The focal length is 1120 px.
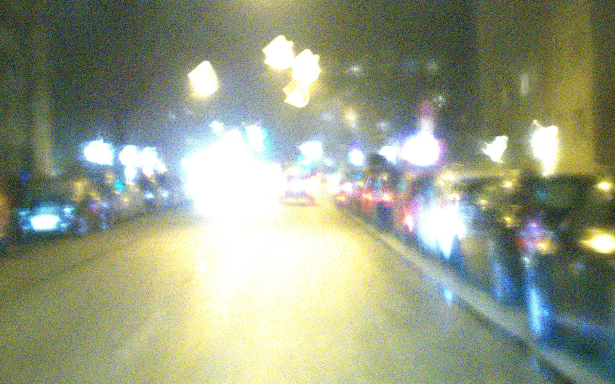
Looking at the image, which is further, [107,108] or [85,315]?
[107,108]

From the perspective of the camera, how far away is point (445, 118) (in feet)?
127

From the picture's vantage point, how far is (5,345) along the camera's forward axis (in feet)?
32.2

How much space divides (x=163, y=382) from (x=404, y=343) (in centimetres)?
258

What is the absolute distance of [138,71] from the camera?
215 ft

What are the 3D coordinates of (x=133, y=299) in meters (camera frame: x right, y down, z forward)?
(-2.03, 1.24, 13.04)

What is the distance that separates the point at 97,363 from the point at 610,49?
32.2 m

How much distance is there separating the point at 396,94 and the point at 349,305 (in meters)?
26.7

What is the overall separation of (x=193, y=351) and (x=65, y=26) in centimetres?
3335

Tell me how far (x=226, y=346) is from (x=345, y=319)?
6.52 ft

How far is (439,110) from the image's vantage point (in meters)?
38.7

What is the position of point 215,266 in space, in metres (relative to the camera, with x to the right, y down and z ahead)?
(-1.44, 1.17, 17.51)

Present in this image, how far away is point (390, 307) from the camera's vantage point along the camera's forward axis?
40.5 ft

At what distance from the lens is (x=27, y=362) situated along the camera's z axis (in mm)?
8660

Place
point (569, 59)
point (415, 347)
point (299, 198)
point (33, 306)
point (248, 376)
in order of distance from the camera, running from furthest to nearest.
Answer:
point (299, 198)
point (569, 59)
point (33, 306)
point (415, 347)
point (248, 376)

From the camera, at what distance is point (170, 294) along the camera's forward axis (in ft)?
44.4

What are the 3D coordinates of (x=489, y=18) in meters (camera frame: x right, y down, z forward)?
(12.16, -11.52, 74.63)

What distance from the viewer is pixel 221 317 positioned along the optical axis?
37.7ft

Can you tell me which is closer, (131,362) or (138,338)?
(131,362)

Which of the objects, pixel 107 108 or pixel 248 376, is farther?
pixel 107 108

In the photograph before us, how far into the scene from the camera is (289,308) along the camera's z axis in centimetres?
1238

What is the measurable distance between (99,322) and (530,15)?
47.3 m

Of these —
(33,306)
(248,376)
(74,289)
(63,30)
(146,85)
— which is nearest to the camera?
(248,376)
